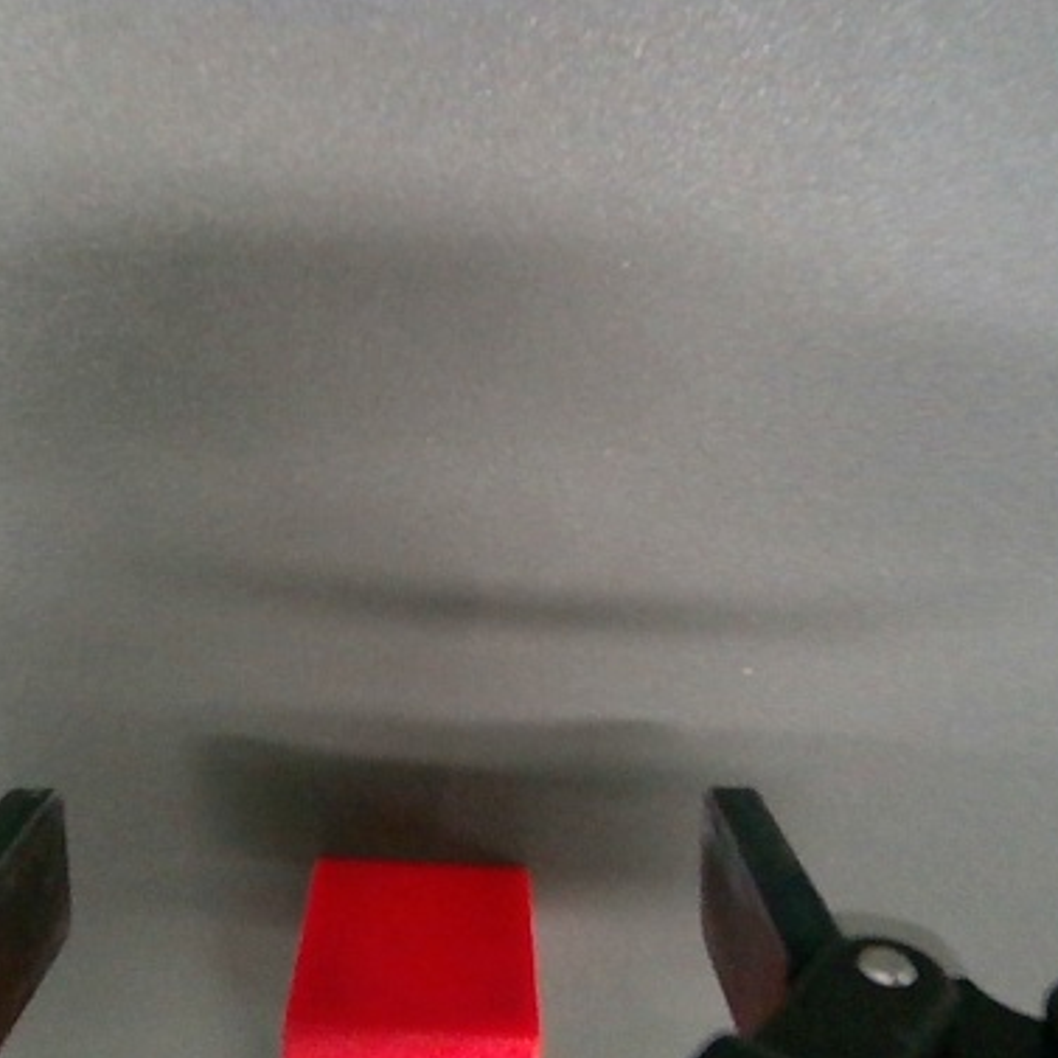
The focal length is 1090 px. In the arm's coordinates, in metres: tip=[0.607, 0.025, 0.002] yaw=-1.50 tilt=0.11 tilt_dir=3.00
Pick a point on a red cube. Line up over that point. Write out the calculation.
Red cube: at (411, 1017)
Going straight down, the gripper lands at: (367, 802)
Gap right in the image: about 0.008 m
Gap up in the image: about -0.012 m
Image right, in the arm's axes = (cos(yaw), sin(yaw)) = (cos(-1.50), sin(-1.50)) = (0.071, -0.997)
Image up, in the arm's axes = (-sin(yaw), cos(yaw)) = (0.997, 0.071)
Move = gap right * image right + gap up * image up = 0.008 * (0.071, -0.997) + (-0.012) * (0.997, 0.071) = (-0.011, -0.009) m
Target = tip + move = (0.607, 0.025) + (-0.011, -0.009) = (0.596, 0.016) m
Distance to move = sqrt((-0.011)^2 + (-0.009)^2) = 0.014 m
Lined up to begin with (within 0.02 m)? 0.014 < 0.02, so yes
